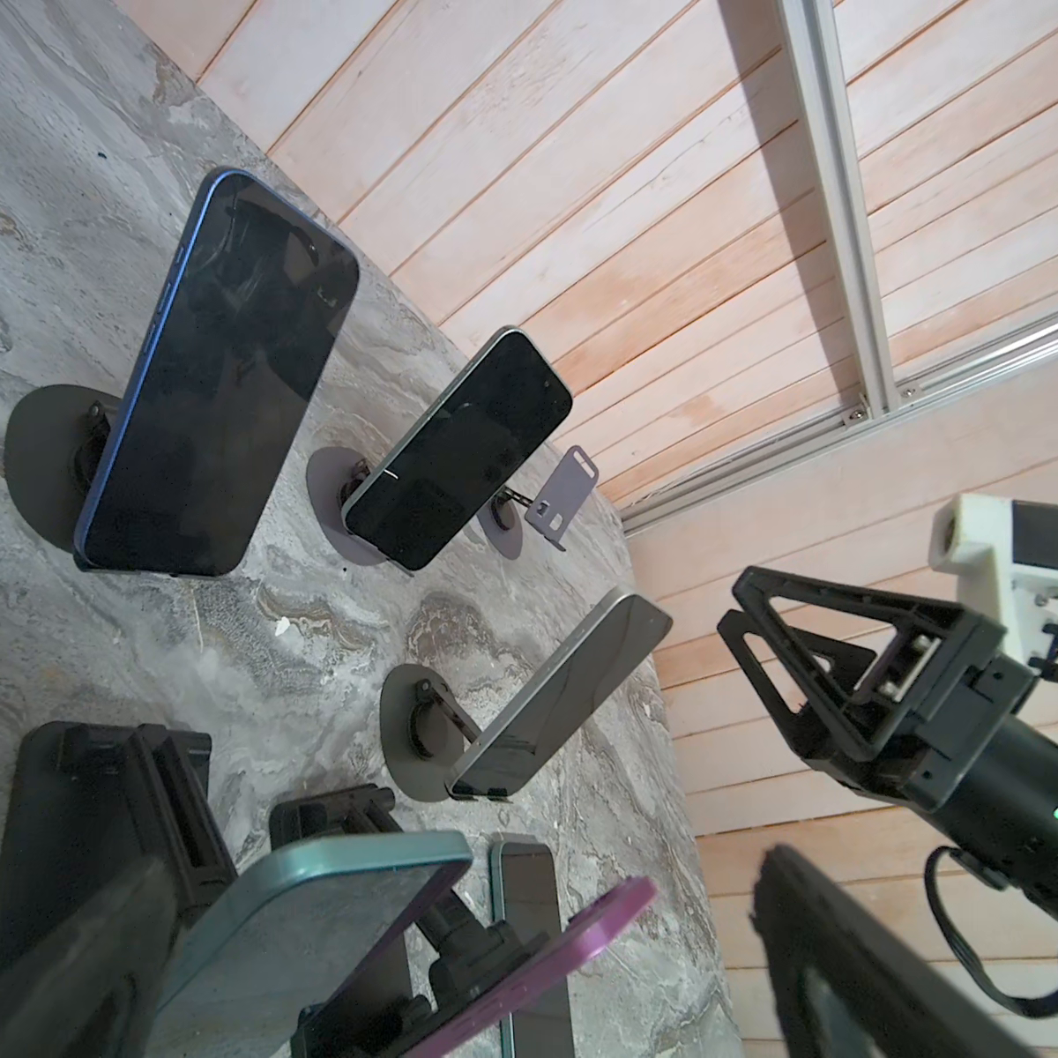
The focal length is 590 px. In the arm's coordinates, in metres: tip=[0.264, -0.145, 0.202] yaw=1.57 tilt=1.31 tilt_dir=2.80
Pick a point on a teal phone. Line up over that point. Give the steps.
Teal phone: at (330, 897)
Spot straight below the gripper: (273, 912)
Offset right in the image ≈ 0.014 m
Offset up in the image ≈ 0.005 m
Image right, in the arm's axes = (cos(yaw), sin(yaw)) = (cos(1.57), sin(1.57)) = (0.001, 1.000)
Image up, in the arm's axes = (-sin(yaw), cos(yaw)) = (-1.000, 0.001)
Move = offset right × image right + offset up × image up = 0.014 × (0.001, 1.000) + 0.005 × (-1.000, 0.001) = (-0.005, 0.014) m
Target = tip + move = (0.264, -0.145) + (-0.005, 0.014) = (0.259, -0.131) m
Length of the move = √((-0.005)² + 0.014²) = 0.015 m
Lined up before moving (within 0.02 m)? 0.015 < 0.02, so yes
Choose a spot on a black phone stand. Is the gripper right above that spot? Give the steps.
Black phone stand: at (59, 420)
Spot straight below the gripper: (273, 912)
Offset right in the image ≈ -0.059 m
Offset up in the image ≈ 0.182 m
Image right, in the arm's axes = (cos(yaw), sin(yaw)) = (cos(1.57), sin(1.57)) = (0.001, 1.000)
Image up, in the arm's axes = (-sin(yaw), cos(yaw)) = (-1.000, 0.001)
Move = offset right × image right + offset up × image up = -0.059 × (0.001, 1.000) + 0.182 × (-1.000, 0.001) = (-0.182, -0.059) m
Target = tip + move = (0.264, -0.145) + (-0.182, -0.059) = (0.082, -0.204) m
Length of the move = √((-0.182)² + (-0.059)²) = 0.191 m
Lined up (within 0.02 m)? 0.191 ≥ 0.02, so no
